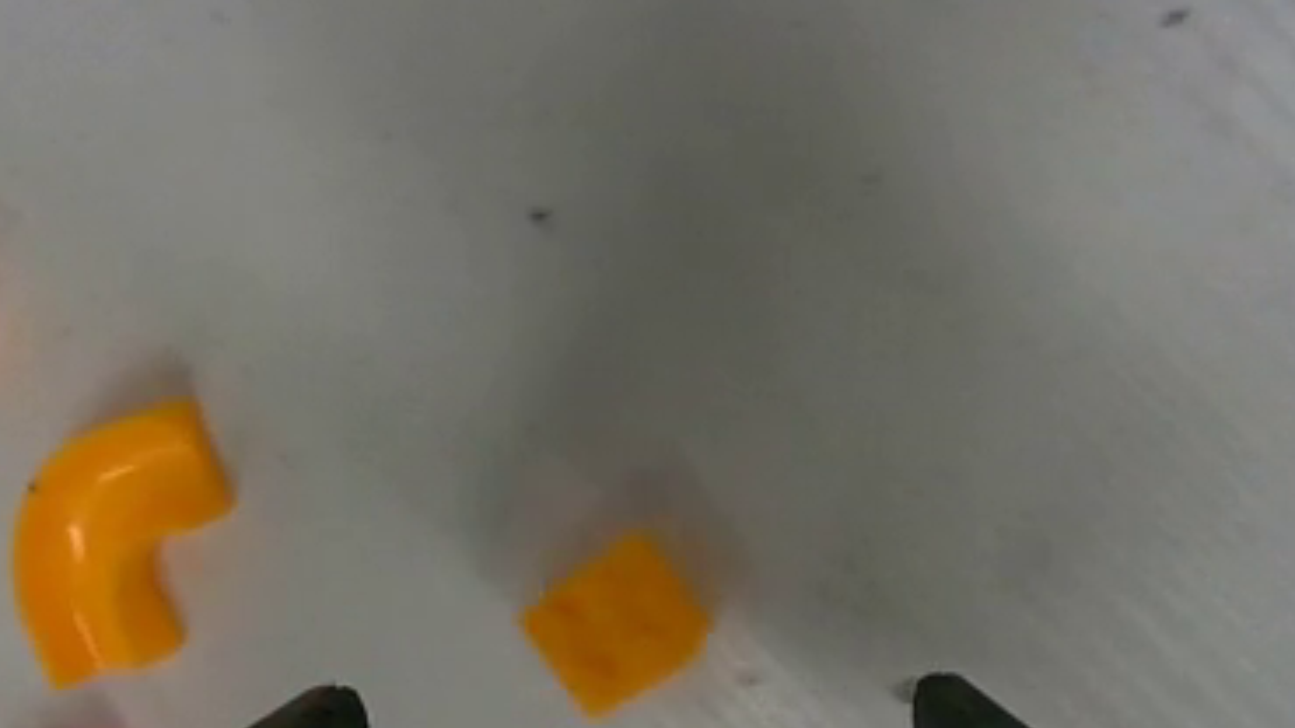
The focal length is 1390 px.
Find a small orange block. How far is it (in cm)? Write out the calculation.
Pixel: (614, 621)
Opposite edges: (553, 673), (688, 574)
Apparent size = √((688 - 553)² + (673 - 574)²) = 167 px
Actual size ≈ 2.0 cm
Distance from the camera = focal length × actual size / apparent size = 1390 × 2.0 / 167 = 16.6 cm
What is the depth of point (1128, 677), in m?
0.157
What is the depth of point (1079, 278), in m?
0.144
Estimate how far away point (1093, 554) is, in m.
0.153
